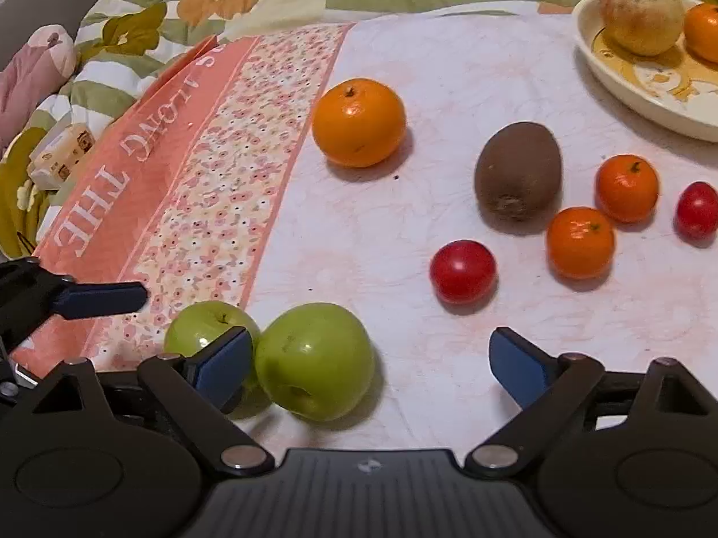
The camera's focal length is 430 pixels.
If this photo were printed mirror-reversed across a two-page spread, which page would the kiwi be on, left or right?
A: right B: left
B
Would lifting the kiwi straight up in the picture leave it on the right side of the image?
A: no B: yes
B
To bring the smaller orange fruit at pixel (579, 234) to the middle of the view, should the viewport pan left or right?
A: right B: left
A
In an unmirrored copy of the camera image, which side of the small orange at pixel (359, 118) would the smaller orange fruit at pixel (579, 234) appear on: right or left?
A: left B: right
B
